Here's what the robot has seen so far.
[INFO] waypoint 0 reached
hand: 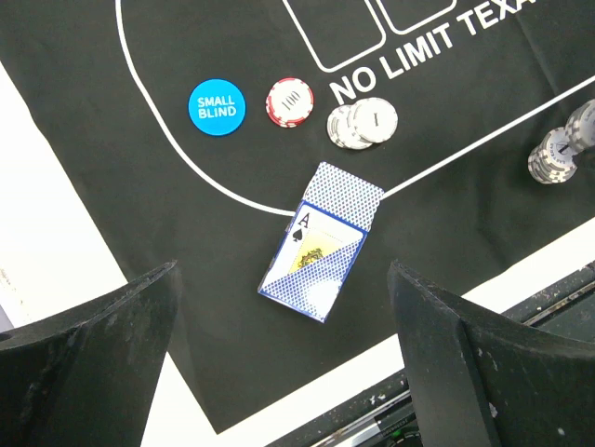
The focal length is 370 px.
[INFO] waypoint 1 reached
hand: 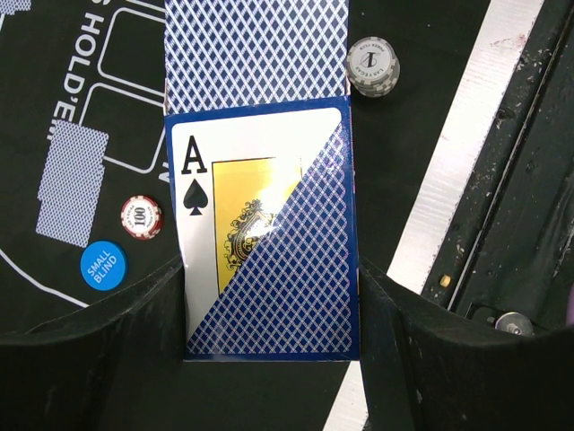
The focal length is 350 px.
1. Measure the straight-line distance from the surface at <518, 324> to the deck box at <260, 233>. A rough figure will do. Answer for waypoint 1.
About 28 cm.
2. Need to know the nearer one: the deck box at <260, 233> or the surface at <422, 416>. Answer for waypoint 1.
The surface at <422, 416>.
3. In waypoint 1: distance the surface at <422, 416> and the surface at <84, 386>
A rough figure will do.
About 7 cm.
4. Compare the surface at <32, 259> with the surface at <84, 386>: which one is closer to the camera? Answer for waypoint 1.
The surface at <84, 386>.
